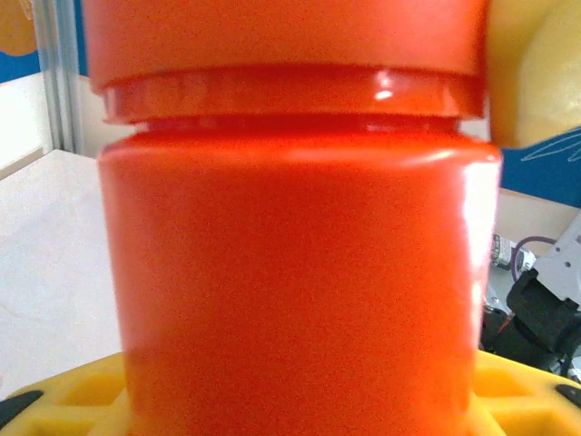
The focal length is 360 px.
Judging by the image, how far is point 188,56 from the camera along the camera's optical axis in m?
0.043

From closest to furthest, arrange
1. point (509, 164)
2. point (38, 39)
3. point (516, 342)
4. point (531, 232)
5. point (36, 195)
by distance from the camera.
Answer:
1. point (516, 342)
2. point (36, 195)
3. point (38, 39)
4. point (509, 164)
5. point (531, 232)

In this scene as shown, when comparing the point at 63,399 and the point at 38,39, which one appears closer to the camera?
the point at 63,399

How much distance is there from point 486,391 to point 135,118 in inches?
3.13

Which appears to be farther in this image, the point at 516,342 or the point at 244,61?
the point at 516,342

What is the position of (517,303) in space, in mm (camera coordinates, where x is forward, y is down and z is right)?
(414, 101, 265)

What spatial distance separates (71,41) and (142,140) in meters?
0.709

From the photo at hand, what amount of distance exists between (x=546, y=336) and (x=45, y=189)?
2.293 feet

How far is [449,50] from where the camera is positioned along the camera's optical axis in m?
0.042

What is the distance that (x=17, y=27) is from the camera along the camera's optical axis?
1.738 ft

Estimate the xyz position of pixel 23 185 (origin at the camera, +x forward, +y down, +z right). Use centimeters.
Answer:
(53.9, -4.8, -40.9)

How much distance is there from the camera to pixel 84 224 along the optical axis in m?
0.502

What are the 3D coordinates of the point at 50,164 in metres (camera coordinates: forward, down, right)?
(0.602, -0.090, -0.410)

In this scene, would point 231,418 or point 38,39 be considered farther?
point 38,39

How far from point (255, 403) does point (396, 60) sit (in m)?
0.049

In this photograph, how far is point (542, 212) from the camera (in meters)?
0.687

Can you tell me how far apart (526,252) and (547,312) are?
0.322 meters

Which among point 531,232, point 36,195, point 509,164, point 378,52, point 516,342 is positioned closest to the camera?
point 378,52

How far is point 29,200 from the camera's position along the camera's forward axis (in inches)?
20.28

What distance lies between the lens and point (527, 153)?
633mm

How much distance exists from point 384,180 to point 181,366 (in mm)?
39

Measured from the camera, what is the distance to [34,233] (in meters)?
0.464

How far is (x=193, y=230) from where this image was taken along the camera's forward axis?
0.153 feet
